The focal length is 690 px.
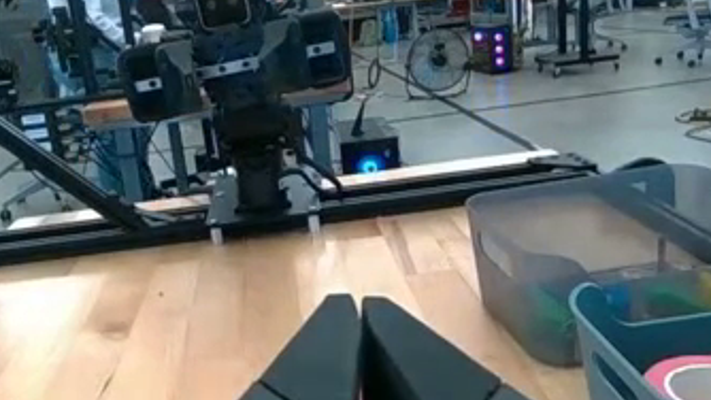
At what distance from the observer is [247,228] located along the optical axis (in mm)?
746

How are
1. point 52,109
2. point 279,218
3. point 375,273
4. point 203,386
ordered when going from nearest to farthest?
point 203,386, point 375,273, point 279,218, point 52,109

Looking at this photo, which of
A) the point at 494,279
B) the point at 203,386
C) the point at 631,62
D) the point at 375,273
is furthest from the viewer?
the point at 631,62

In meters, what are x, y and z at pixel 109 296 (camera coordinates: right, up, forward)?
(-0.232, -0.091, 0.632)

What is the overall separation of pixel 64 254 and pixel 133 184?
1376mm

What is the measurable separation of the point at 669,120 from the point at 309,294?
3.737m

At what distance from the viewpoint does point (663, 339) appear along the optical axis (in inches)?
16.01

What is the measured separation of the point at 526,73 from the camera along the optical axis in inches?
207.55

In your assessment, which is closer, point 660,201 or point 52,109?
point 660,201

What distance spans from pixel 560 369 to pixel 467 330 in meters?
0.080

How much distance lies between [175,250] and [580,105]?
4.008 meters

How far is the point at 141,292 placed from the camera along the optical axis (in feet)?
2.071

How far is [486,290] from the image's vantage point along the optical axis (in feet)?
1.752

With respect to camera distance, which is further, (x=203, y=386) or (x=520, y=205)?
(x=520, y=205)

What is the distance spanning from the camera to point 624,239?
560mm

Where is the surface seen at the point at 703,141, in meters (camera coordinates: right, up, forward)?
(1.783, 0.301, 3.722)

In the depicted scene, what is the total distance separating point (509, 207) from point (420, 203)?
24.9cm

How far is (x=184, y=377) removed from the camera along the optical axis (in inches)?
18.93

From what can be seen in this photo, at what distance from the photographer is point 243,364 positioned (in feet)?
1.610

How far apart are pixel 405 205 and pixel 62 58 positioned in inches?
78.71

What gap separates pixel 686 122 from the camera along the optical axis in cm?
388.6

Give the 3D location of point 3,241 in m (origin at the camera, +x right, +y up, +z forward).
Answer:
(-0.410, -0.048, 0.769)

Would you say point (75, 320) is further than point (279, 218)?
No
